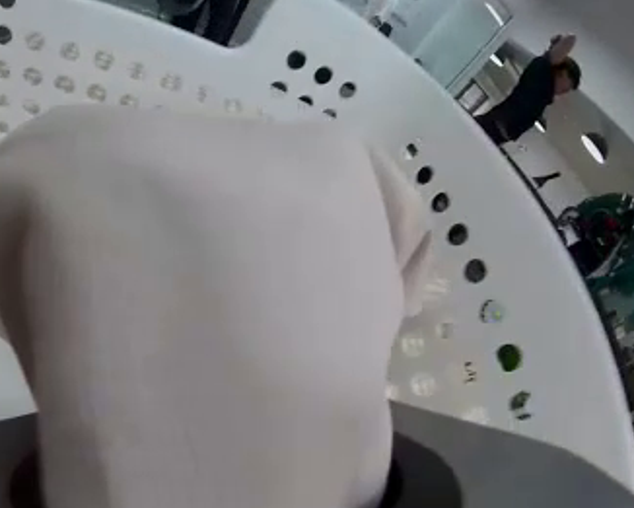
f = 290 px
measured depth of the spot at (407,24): 280 centimetres.
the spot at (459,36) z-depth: 301 centimetres.
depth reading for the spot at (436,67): 338 centimetres.
